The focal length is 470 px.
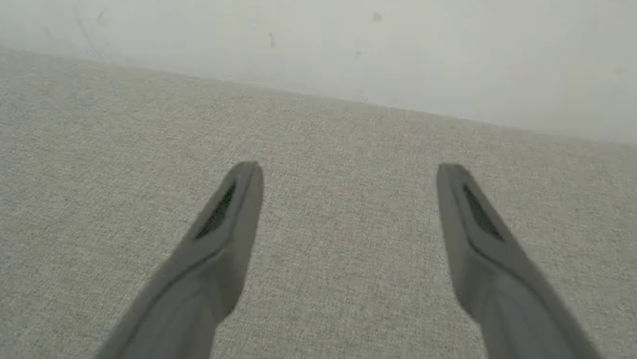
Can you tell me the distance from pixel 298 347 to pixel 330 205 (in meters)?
0.100

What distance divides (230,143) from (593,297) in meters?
0.265

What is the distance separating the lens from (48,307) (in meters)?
0.252

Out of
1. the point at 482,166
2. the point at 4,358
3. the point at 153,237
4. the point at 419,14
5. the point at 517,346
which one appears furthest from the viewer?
the point at 419,14

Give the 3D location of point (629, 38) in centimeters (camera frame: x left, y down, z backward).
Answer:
(-32.1, -14.3, -44.6)

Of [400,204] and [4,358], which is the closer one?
[4,358]

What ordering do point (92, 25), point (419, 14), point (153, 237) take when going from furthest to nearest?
point (92, 25)
point (419, 14)
point (153, 237)

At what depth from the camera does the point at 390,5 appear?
48.8cm

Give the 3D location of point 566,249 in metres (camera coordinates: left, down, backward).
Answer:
(-0.159, 0.046, -0.297)

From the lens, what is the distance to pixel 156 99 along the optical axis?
0.418 meters

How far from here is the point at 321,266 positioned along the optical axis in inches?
10.87

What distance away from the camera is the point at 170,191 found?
31.9 cm

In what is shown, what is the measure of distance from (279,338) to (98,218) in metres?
0.138

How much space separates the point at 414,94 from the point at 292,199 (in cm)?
29.3

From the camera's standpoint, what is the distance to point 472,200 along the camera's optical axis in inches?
3.69

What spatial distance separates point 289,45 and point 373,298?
14.70 inches

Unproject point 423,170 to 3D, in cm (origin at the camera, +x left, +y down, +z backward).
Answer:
(-8.0, -0.6, -35.5)

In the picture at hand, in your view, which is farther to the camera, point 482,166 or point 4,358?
point 482,166

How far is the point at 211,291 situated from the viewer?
0.278 ft

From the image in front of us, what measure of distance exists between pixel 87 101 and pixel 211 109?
0.344 feet

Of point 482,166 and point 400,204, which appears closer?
point 400,204

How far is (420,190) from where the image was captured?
335 millimetres

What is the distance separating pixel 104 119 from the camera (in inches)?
15.13
